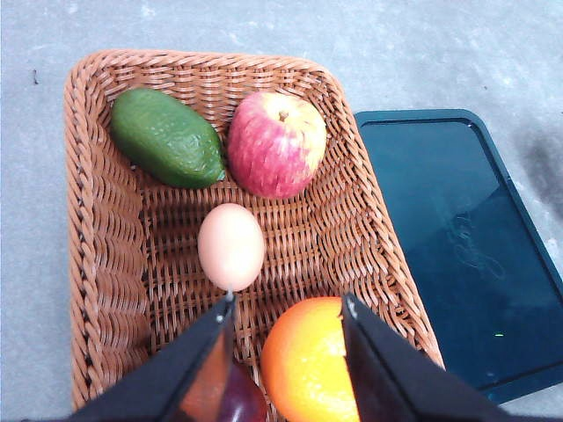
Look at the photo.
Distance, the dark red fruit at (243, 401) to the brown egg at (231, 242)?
~9.2 centimetres.
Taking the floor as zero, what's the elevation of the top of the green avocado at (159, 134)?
~6.8 centimetres.
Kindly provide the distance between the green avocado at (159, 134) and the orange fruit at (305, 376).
~17.2 centimetres.
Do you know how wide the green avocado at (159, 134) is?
~5.2 centimetres.
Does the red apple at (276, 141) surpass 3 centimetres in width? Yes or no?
Yes.
